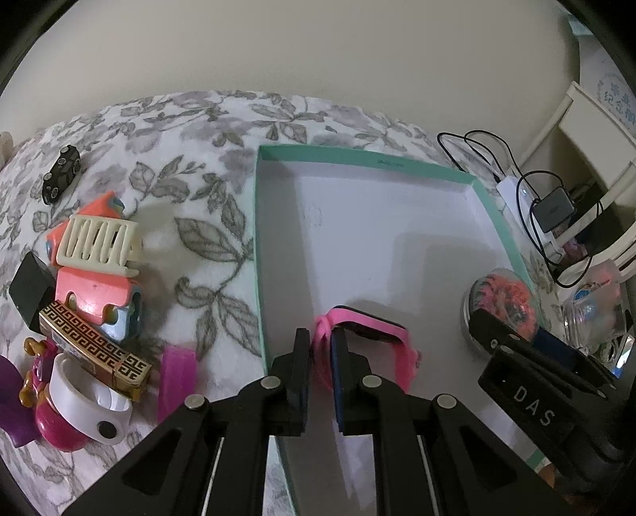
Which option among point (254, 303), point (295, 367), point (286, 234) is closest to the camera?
point (295, 367)

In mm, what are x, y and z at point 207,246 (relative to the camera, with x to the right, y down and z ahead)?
(-71, -17, 147)

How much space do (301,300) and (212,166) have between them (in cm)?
13.6

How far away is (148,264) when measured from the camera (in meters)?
0.132

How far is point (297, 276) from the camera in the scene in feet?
0.483

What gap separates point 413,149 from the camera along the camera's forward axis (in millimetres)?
257

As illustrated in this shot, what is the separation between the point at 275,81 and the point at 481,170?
336 millimetres

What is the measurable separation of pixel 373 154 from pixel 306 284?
0.122 metres

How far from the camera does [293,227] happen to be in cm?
16.2

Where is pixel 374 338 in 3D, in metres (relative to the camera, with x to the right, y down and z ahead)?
(0.032, 0.037, 0.132)

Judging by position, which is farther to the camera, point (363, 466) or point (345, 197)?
point (345, 197)

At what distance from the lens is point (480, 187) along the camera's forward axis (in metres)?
0.208

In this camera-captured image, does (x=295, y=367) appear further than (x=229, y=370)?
No

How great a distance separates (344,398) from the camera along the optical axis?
0.071 meters

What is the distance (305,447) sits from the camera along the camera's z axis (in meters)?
0.104

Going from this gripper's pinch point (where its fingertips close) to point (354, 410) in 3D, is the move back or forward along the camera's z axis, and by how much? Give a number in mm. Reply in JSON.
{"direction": "back", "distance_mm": 63}

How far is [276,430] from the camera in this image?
0.212 feet

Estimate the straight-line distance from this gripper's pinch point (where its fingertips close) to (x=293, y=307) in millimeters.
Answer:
21

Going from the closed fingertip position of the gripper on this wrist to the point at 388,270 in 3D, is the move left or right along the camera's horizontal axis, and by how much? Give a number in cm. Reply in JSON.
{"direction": "right", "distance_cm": 4.9}

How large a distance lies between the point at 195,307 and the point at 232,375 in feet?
0.145

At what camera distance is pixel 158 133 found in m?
0.188

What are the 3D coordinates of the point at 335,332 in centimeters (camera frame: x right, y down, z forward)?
(0.9, 2.8, 11.2)

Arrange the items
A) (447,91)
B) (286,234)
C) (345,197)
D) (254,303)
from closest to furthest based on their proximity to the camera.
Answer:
(254,303)
(286,234)
(345,197)
(447,91)

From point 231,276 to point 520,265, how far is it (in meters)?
0.244

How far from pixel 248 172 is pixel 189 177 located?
50 millimetres

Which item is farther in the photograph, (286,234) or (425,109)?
(425,109)

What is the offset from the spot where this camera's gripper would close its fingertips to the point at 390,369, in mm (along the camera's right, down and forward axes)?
(44, 22, 1)
